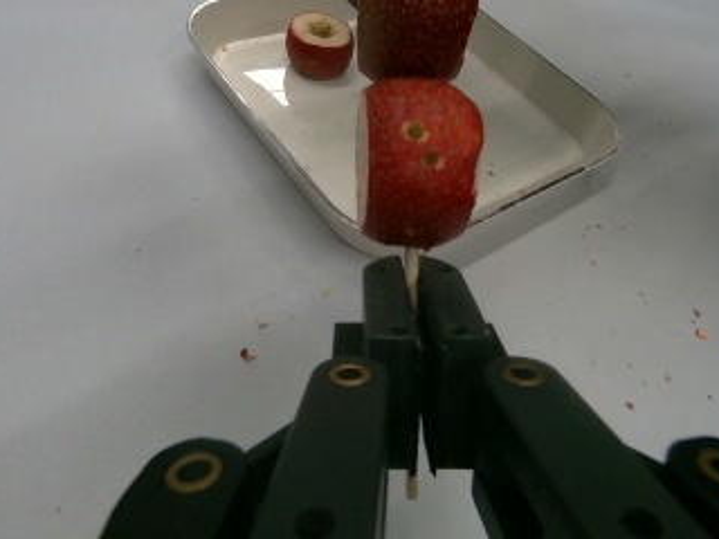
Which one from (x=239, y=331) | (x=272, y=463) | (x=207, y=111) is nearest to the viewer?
(x=272, y=463)

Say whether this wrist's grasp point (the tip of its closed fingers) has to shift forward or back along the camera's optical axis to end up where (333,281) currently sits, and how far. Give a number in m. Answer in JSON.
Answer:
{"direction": "forward", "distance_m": 0.044}

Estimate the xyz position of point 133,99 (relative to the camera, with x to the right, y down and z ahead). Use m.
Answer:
(-0.088, -0.066, 0.189)

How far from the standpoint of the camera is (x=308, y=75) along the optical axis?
209mm

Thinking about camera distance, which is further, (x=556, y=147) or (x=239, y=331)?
(x=556, y=147)

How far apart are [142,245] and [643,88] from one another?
0.924 ft

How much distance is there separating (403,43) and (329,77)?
0.134 metres

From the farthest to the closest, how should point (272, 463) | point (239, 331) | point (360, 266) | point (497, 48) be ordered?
point (497, 48), point (360, 266), point (239, 331), point (272, 463)

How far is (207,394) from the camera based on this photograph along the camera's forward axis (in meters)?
0.129

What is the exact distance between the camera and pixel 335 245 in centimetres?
16.7

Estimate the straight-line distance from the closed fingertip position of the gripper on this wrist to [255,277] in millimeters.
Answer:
57

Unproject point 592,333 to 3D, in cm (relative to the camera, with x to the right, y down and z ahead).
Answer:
(7.9, 2.2, 16.6)

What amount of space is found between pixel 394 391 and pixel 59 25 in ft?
0.735

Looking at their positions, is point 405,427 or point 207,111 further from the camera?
point 207,111

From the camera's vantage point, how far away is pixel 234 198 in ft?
0.557

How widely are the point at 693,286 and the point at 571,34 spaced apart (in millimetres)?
190

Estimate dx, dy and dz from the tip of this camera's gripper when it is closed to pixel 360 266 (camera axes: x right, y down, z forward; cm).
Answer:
(-0.9, -0.9, 5.0)

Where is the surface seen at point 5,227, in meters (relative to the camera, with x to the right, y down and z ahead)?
(-0.107, -0.013, 0.145)

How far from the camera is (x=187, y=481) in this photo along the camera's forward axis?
5.5cm

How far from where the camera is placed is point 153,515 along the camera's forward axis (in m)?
0.050

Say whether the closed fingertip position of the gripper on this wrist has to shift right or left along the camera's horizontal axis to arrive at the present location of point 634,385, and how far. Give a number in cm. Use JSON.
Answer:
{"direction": "right", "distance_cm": 8.0}

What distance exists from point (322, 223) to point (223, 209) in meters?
0.034

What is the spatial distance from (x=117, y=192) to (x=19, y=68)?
78 millimetres

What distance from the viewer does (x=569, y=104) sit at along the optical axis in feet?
0.752

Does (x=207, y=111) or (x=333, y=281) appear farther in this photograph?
(x=207, y=111)

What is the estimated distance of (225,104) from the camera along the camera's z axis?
0.651 feet

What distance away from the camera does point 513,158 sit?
0.210 metres
